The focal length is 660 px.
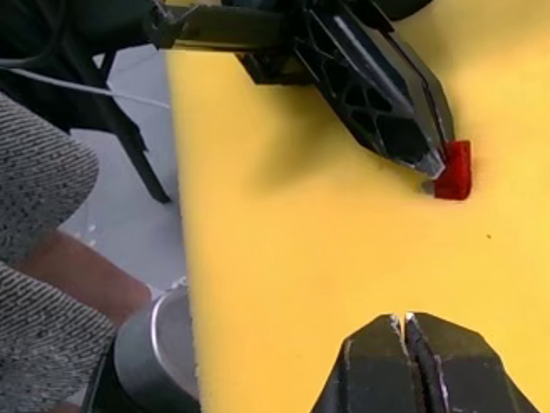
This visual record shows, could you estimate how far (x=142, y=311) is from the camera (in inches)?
16.15

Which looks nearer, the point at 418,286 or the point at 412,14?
the point at 418,286

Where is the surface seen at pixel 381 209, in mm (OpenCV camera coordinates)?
(37, 1, 223)

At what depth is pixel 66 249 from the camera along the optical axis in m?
0.879

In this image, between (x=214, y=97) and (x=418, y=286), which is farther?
(x=214, y=97)

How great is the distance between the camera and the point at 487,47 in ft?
0.784

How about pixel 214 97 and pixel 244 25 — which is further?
pixel 214 97

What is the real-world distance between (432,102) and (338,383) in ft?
0.546

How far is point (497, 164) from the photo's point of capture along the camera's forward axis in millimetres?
211

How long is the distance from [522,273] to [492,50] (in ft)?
0.299

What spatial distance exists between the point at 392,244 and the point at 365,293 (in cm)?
1.9

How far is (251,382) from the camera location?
8.43 inches

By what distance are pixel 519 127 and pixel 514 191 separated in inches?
0.98

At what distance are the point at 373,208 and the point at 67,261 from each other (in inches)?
28.22

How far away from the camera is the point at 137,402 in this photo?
391mm

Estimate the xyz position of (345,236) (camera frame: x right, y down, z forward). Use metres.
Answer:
(0.024, 0.010, 0.225)

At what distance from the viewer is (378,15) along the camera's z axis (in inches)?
9.61

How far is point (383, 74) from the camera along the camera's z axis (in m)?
0.221

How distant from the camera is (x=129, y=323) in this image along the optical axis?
0.411 m

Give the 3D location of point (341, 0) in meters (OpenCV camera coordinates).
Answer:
(0.024, -0.072, 0.236)
